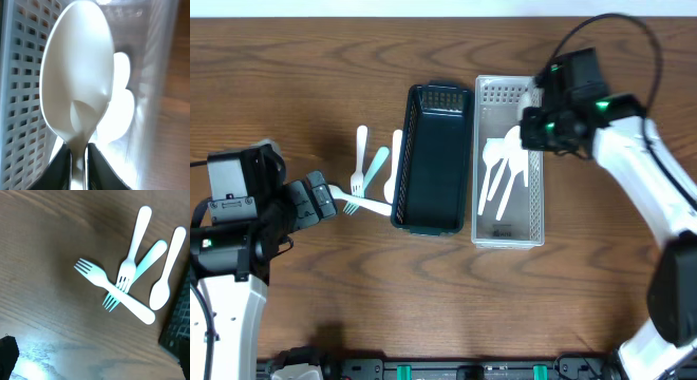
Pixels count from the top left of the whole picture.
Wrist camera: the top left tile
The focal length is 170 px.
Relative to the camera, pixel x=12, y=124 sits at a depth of 15.9 centimetres.
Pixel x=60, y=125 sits 8.9 centimetres from the camera.
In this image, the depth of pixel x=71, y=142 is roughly 8.9 centimetres.
